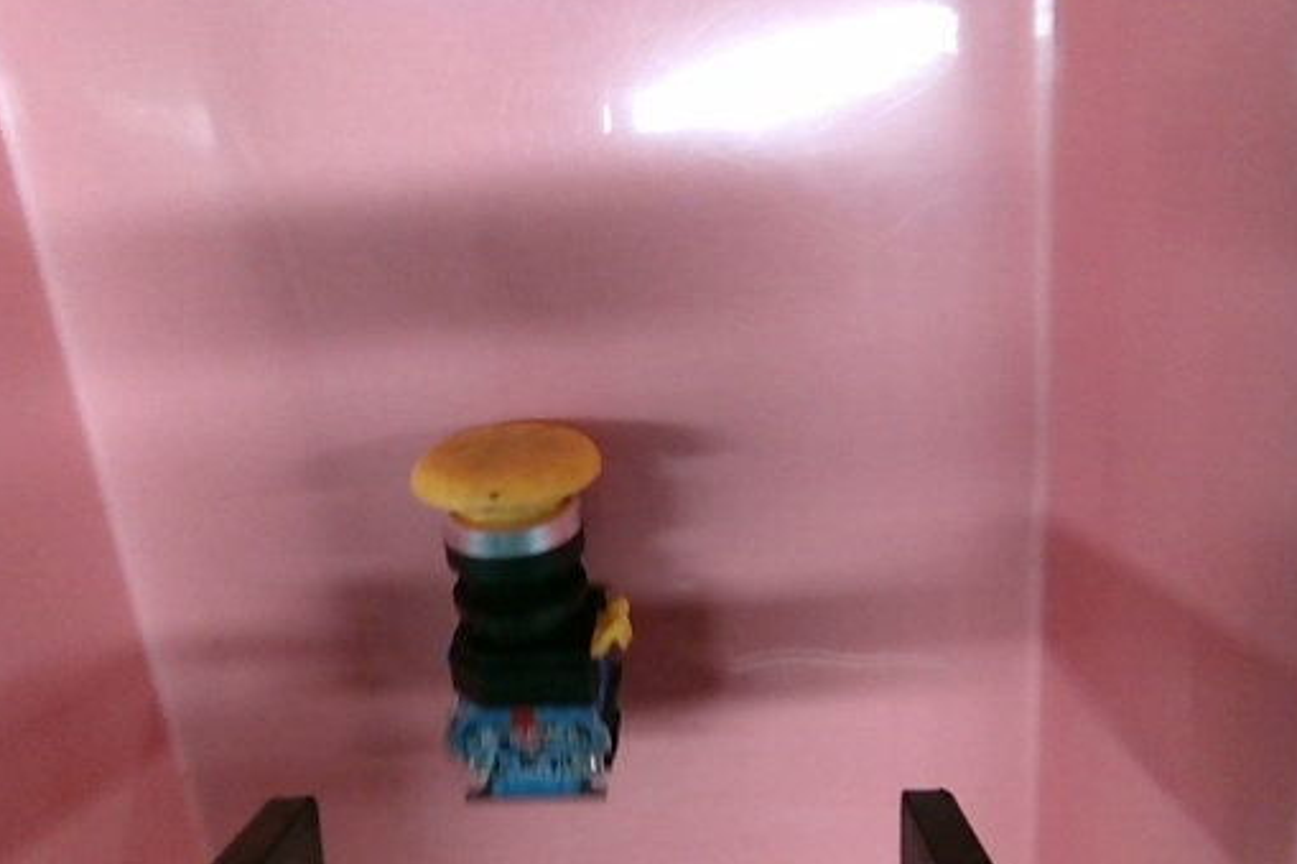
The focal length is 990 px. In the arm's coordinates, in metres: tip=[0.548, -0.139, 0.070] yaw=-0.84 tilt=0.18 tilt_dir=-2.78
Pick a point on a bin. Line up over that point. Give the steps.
Bin: pixel (1183, 355)
Spot straight below the gripper: (651, 619)
Gap right in the image ≈ 0.094 m
Gap up in the image ≈ 0.074 m
Image right, in the arm's axes = (cos(yaw), sin(yaw)) = (cos(-0.84), sin(-0.84)) = (0.667, -0.745)
Image up, in the arm's axes = (-sin(yaw), cos(yaw)) = (0.745, 0.667)
Move = gap right × image right + gap up × image up = 0.094 × (0.667, -0.745) + 0.074 × (0.745, 0.667) = (0.118, -0.021) m
Target = tip + move = (0.548, -0.139) + (0.118, -0.021) = (0.666, -0.160) m
Distance to move = √(0.118² + (-0.021)²) = 0.120 m
Lined up before moving (within 0.02 m)? 0.120 ≥ 0.02, so no
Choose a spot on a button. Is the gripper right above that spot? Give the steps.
Button: pixel (526, 612)
Spot straight below the gripper: (651, 619)
Gap right in the image ≈ -0.024 m
Gap up in the image ≈ 0.015 m
Image right, in the arm's axes = (cos(yaw), sin(yaw)) = (cos(-0.84), sin(-0.84)) = (0.667, -0.745)
Image up, in the arm's axes = (-sin(yaw), cos(yaw)) = (0.745, 0.667)
Move = gap right × image right + gap up × image up = -0.024 × (0.667, -0.745) + 0.015 × (0.745, 0.667) = (-0.005, 0.028) m
Target = tip + move = (0.548, -0.139) + (-0.005, 0.028) = (0.543, -0.111) m
Distance to move = √((-0.005)² + 0.028²) = 0.028 m
Lined up (within 0.02 m)? 0.028 ≥ 0.02, so no
